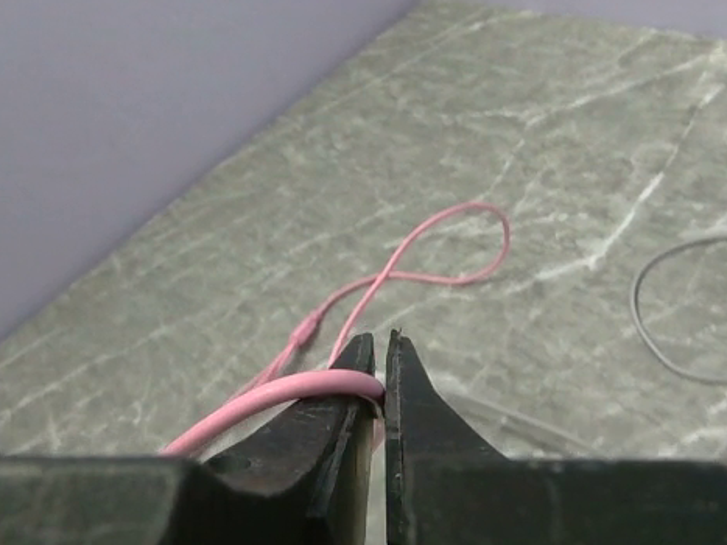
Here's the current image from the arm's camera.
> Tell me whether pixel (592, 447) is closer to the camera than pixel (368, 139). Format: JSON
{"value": true}
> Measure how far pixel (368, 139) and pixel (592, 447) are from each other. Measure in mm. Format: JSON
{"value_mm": 409}
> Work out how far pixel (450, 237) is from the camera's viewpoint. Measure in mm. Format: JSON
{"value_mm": 501}
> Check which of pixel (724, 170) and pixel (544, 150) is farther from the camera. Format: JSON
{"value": "pixel (544, 150)"}
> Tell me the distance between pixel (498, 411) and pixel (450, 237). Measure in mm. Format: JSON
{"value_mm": 167}
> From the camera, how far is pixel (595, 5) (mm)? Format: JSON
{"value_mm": 612}
